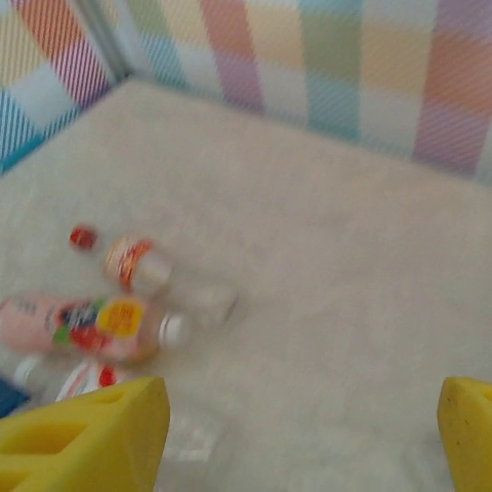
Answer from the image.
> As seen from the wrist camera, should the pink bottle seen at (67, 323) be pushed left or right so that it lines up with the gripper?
Right.
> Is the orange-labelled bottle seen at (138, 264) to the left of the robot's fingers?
Yep.
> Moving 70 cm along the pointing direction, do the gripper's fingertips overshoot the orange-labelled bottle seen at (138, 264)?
Yep.
